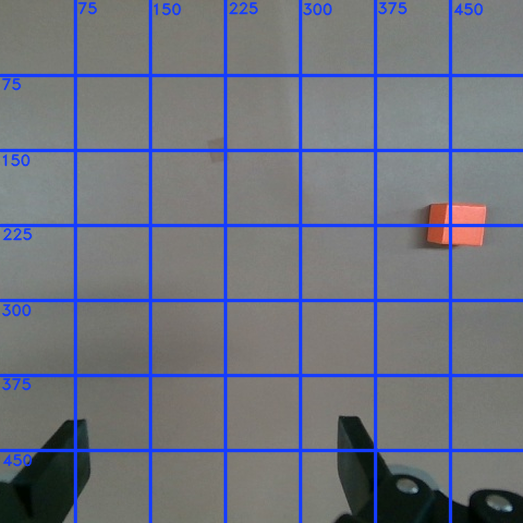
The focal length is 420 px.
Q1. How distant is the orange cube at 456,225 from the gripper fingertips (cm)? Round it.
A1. 45cm

